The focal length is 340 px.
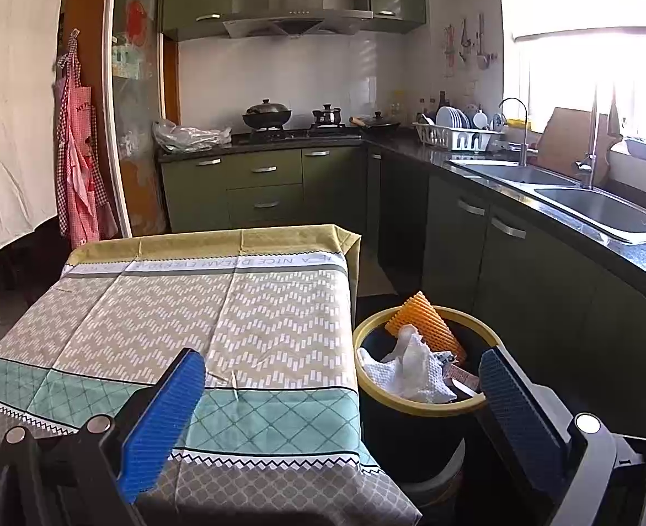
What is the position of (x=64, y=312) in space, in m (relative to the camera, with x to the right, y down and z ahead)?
(-0.459, 0.088, 0.469)

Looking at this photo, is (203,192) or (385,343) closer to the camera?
(385,343)

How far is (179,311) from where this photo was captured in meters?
0.48

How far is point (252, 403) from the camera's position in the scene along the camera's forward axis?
322 millimetres

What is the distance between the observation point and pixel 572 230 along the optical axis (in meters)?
0.52

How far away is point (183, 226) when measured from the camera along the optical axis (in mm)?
2041

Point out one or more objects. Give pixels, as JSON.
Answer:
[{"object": "orange mesh sleeve", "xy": [424, 322]}, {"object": "double sink", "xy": [561, 196]}]

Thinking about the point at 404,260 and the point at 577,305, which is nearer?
the point at 577,305

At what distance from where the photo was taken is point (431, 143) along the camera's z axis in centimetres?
161.0

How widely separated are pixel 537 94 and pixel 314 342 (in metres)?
1.62

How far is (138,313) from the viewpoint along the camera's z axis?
0.47 m

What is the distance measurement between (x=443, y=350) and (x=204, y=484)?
39.8 centimetres

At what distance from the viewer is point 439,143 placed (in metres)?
1.53

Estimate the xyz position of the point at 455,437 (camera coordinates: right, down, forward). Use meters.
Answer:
(0.192, 0.258, 0.425)

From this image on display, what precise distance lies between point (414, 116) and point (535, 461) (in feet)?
7.97

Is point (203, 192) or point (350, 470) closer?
point (350, 470)

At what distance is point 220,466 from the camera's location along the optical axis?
252mm

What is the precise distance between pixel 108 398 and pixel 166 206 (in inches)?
74.04
